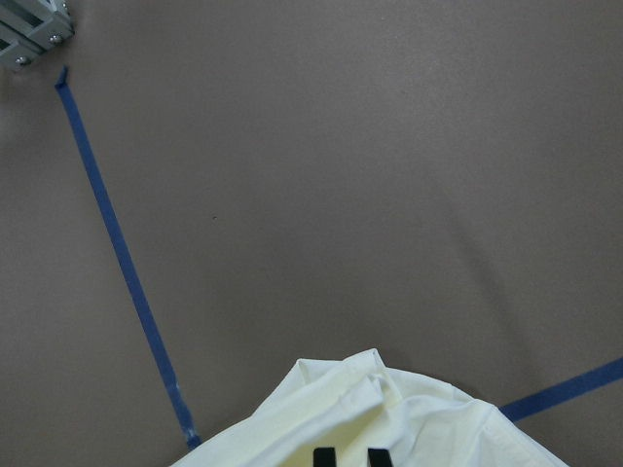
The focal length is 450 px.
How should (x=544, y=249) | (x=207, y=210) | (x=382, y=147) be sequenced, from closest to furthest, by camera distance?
1. (x=544, y=249)
2. (x=382, y=147)
3. (x=207, y=210)

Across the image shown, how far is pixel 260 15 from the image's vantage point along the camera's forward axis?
1.060 feet

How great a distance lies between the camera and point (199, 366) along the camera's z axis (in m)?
0.302

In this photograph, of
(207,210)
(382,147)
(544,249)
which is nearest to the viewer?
(544,249)

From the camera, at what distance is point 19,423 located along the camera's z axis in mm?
327

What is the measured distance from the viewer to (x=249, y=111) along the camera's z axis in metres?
0.316

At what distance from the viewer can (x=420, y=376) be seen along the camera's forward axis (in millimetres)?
264

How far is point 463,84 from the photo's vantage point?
284mm

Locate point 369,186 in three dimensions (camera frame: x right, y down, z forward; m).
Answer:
(0.037, -0.030, 0.290)

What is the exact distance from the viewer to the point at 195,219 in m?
0.316

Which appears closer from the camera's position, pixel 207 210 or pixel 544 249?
pixel 544 249

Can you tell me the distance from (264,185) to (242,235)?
0.123 ft

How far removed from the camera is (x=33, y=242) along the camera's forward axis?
34.3 cm

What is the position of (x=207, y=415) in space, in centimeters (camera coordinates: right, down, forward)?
(-6.9, 12.1, 29.6)

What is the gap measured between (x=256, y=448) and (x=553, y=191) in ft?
0.735

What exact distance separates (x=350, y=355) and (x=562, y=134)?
7.22 inches

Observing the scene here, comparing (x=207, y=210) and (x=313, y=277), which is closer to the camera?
(x=313, y=277)

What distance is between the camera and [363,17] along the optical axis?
30.5 cm

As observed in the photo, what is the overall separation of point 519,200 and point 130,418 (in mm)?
290

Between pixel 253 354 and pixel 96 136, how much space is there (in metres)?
0.204

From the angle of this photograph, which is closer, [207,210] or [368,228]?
[368,228]

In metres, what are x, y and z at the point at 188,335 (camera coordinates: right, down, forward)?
(-0.085, 0.070, 0.306)

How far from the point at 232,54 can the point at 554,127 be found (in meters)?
0.220
